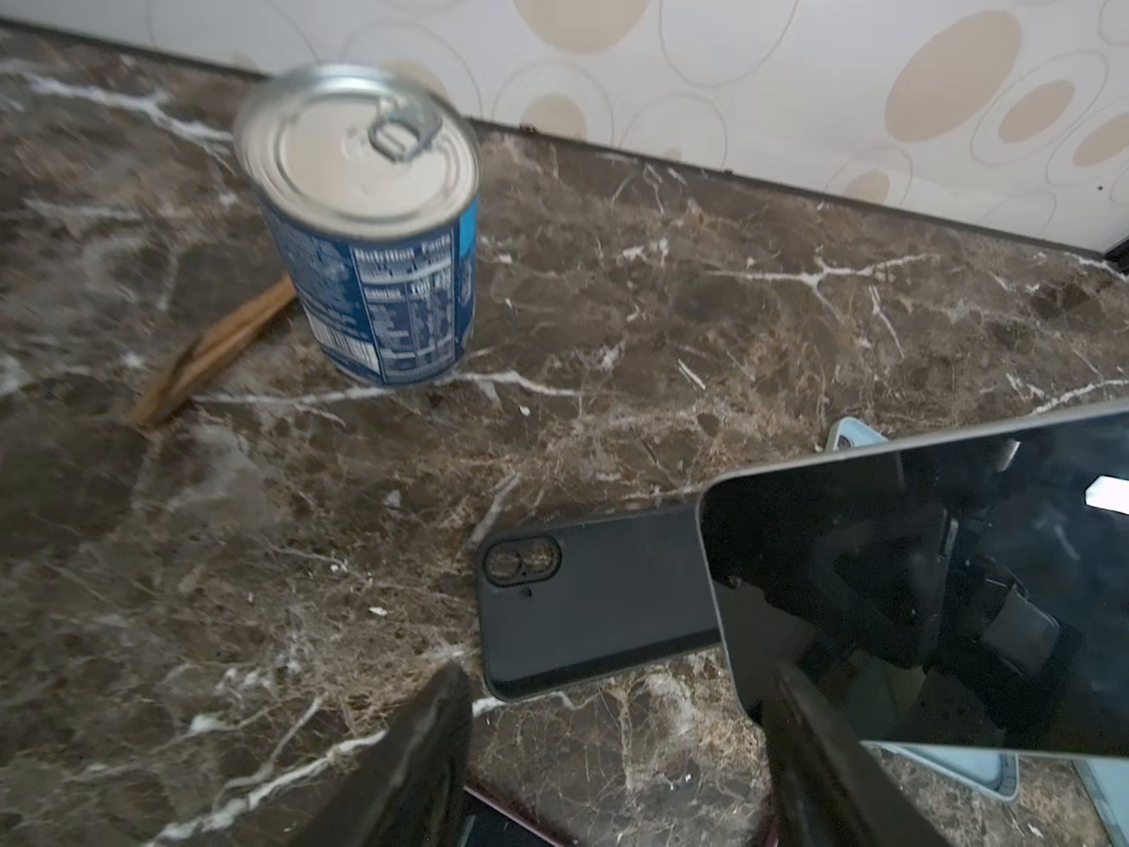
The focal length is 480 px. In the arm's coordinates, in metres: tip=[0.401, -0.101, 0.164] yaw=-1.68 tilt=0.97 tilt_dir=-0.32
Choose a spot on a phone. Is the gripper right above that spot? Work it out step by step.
Phone: at (596, 589)
Where the gripper would land: (518, 692)
Gap right in the picture ≈ 0.037 m
Gap up in the picture ≈ 0.045 m
Picture right, in the arm's axes = (cos(yaw), sin(yaw)) = (cos(-1.68), sin(-1.68)) = (-0.109, -0.994)
Picture up, in the arm's axes = (-sin(yaw), cos(yaw)) = (0.994, -0.109)
Move = gap right * picture right + gap up * picture up = 0.037 * (-0.109, -0.994) + 0.045 * (0.994, -0.109) = (0.041, -0.042) m
Target = tip + move = (0.401, -0.101) + (0.041, -0.042) = (0.442, -0.143) m
Distance to move = sqrt(0.041^2 + (-0.042)^2) = 0.059 m
Lined up (within 0.02 m)? 0.059 >= 0.02, so no
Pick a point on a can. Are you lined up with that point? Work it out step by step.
Can: at (356, 154)
Where the gripper would land: (518, 692)
Gap right in the picture ≈ -0.091 m
Gap up in the picture ≈ 0.176 m
Picture right, in the arm's axes = (cos(yaw), sin(yaw)) = (cos(-1.68), sin(-1.68)) = (-0.109, -0.994)
Picture up, in the arm's axes = (-sin(yaw), cos(yaw)) = (0.994, -0.109)
Move = gap right * picture right + gap up * picture up = -0.091 * (-0.109, -0.994) + 0.176 * (0.994, -0.109) = (0.185, 0.071) m
Target = tip + move = (0.401, -0.101) + (0.185, 0.071) = (0.586, -0.030) m
Distance to move = sqrt(0.185^2 + 0.071^2) = 0.198 m
Lined up (within 0.02 m)? 0.198 >= 0.02, so no
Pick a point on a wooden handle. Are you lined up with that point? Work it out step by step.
Wooden handle: at (224, 339)
Where the gripper would land: (518, 692)
Gap right in the picture ≈ -0.162 m
Gap up in the picture ≈ 0.151 m
Picture right, in the arm's axes = (cos(yaw), sin(yaw)) = (cos(-1.68), sin(-1.68)) = (-0.109, -0.994)
Picture up, in the arm's axes = (-sin(yaw), cos(yaw)) = (0.994, -0.109)
Move = gap right * picture right + gap up * picture up = -0.162 * (-0.109, -0.994) + 0.151 * (0.994, -0.109) = (0.168, 0.145) m
Target = tip + move = (0.401, -0.101) + (0.168, 0.145) = (0.569, 0.044) m
Distance to move = sqrt(0.168^2 + 0.145^2) = 0.222 m
Lined up (within 0.02 m)? 0.222 >= 0.02, so no
